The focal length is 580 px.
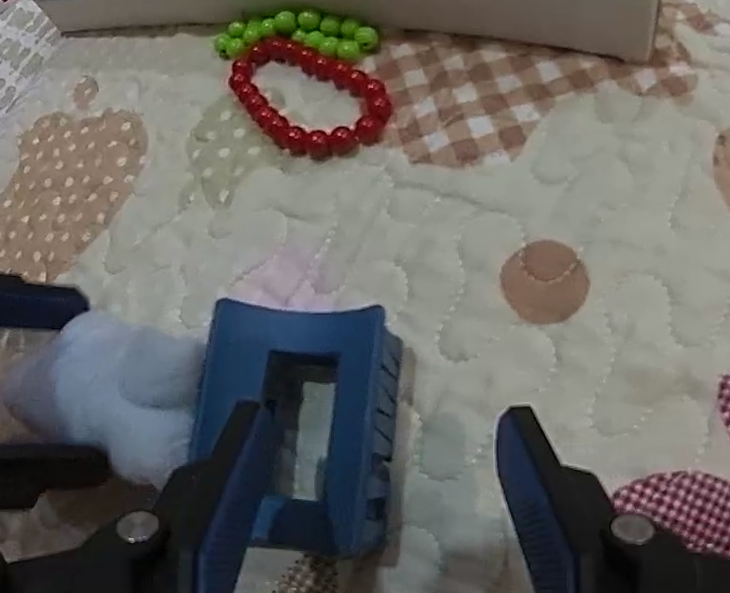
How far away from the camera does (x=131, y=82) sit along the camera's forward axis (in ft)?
0.826

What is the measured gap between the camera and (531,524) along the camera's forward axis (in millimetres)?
93

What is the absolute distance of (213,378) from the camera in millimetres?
147

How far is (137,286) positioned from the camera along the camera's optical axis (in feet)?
0.668

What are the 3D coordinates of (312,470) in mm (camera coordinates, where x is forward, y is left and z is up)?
(161, 15, -51)

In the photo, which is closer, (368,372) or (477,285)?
(368,372)

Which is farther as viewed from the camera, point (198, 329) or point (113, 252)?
point (113, 252)

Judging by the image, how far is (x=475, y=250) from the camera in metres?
0.172

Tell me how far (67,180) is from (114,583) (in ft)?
0.734

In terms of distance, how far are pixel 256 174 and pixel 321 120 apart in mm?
32

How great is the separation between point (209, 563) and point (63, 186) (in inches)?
8.63

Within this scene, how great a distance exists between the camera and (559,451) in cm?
14.5

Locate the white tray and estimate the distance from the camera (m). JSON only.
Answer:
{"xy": [365, 3], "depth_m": 0.201}

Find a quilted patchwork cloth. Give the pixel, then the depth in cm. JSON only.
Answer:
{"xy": [638, 192], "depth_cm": 16.4}

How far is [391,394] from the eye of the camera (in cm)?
15.1

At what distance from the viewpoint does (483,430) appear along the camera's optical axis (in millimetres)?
153

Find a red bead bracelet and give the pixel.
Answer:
(309, 99)

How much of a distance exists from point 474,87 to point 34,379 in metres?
0.177

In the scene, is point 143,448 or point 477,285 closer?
point 143,448

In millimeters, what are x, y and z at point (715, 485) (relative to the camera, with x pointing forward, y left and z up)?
(128, -95, -53)
